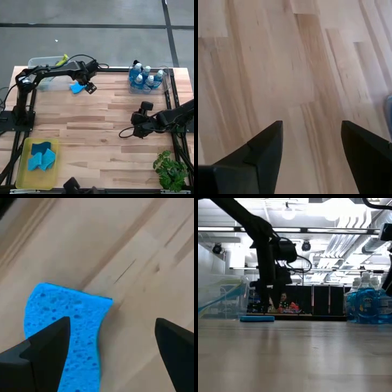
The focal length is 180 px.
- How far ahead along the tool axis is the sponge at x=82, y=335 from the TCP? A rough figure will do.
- 23 mm
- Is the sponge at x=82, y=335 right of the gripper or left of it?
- Left
